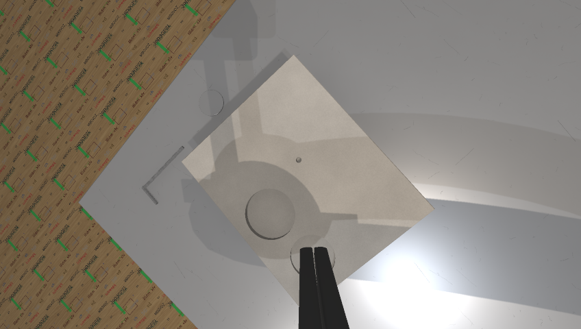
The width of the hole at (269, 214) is 1.5 inches.
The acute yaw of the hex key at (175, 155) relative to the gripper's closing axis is 42 degrees.
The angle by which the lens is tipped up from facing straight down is 9 degrees.
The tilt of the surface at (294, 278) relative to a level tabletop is 0 degrees.
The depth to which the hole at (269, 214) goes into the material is 0.2 inches.
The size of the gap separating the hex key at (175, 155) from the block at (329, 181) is 1.1 inches.
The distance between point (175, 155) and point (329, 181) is 6.2 inches.
